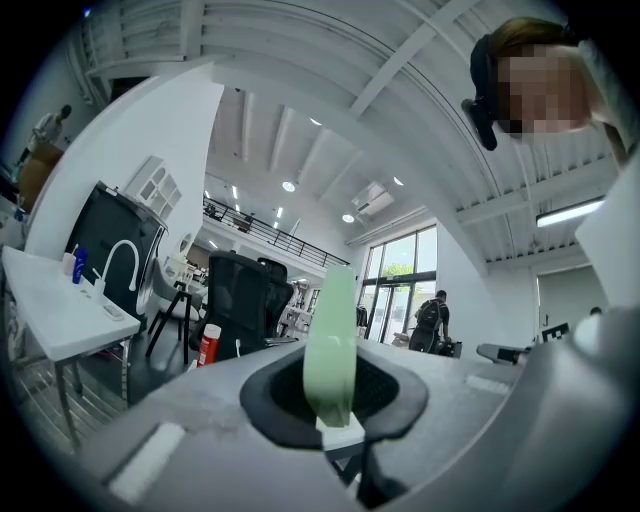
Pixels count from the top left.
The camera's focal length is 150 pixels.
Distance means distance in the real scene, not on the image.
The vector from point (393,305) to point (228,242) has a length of 651 centimetres.
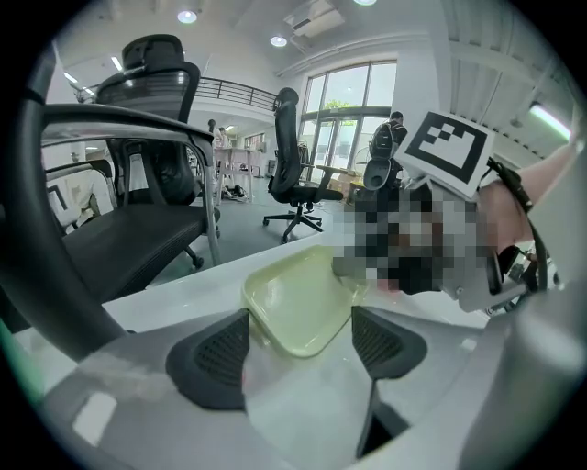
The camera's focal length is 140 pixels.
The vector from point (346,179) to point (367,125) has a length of 167 centimetres.
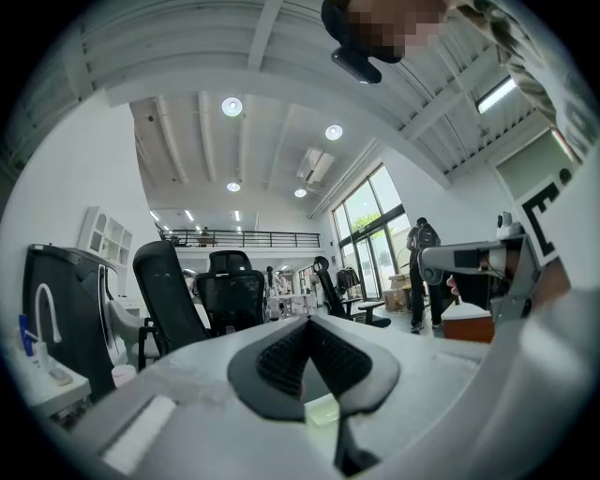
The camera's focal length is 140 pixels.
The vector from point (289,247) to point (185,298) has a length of 603 centimetres.
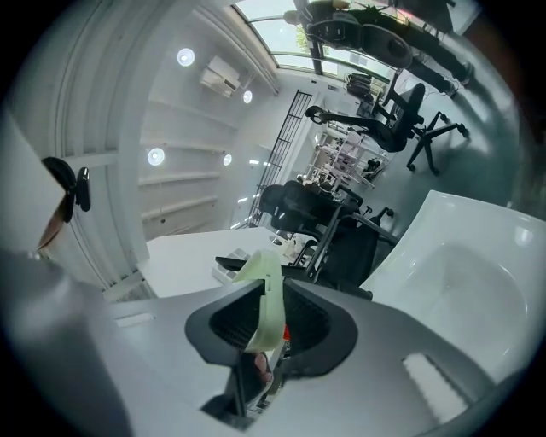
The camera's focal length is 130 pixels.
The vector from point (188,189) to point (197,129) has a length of 268 centimetres.
